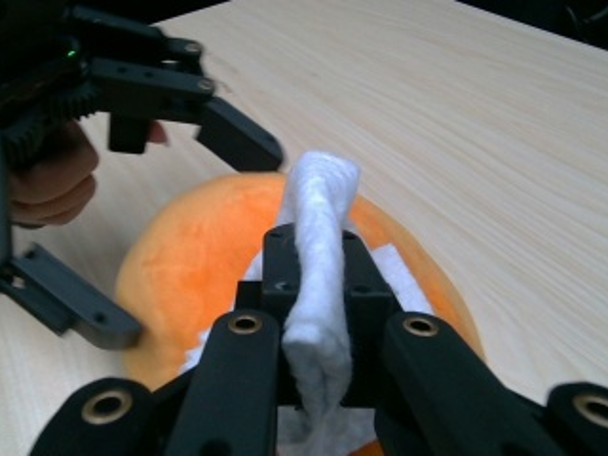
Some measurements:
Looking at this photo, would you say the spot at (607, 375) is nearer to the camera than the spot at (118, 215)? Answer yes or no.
Yes
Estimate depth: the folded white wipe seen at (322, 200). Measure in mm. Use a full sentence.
The folded white wipe seen at (322, 200) has a depth from the camera of 99 millimetres.
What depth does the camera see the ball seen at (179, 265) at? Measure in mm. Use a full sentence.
Judging by eye, the ball seen at (179, 265) is 109 millimetres from the camera.
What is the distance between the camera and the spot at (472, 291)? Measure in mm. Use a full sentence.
The distance from the camera to the spot at (472, 291) is 238 millimetres.
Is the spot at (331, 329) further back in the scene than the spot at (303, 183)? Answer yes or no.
No
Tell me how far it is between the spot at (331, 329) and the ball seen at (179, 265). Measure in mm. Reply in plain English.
Straight-line distance, the spot at (331, 329) to the ball seen at (179, 265): 55 millimetres.
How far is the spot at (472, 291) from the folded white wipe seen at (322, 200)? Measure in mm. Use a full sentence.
The straight-line distance between the spot at (472, 291) and the folded white wipe seen at (322, 200) is 171 millimetres.
